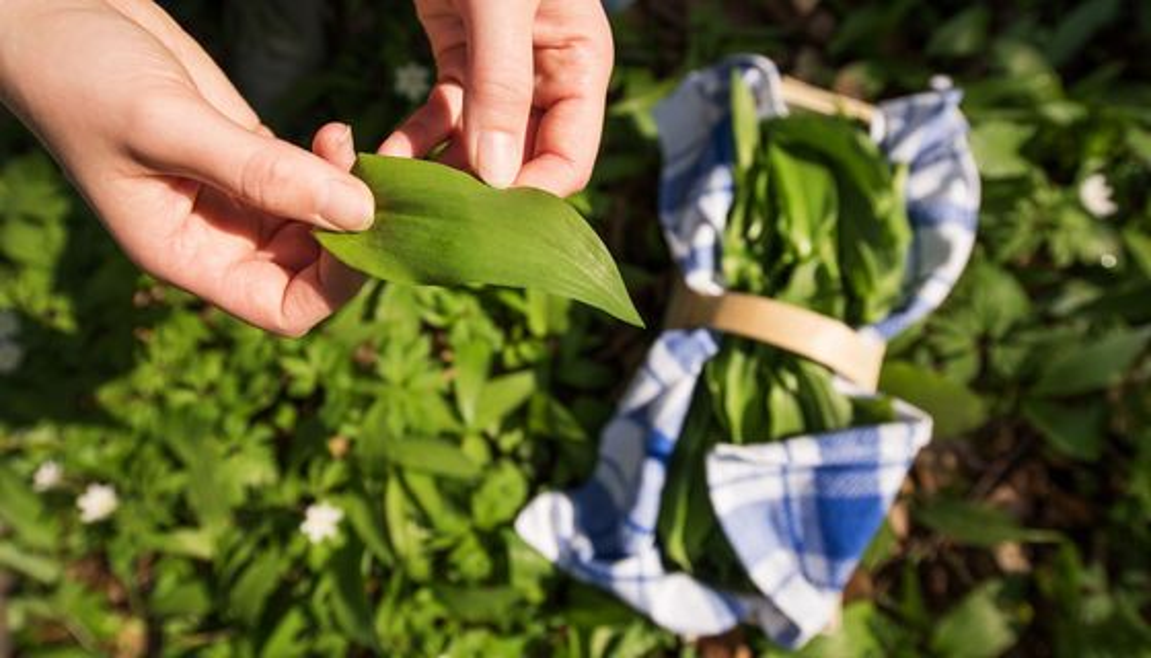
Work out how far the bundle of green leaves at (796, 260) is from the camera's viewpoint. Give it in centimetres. 66.0 cm
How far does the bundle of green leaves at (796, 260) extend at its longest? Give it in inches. 10.0 in
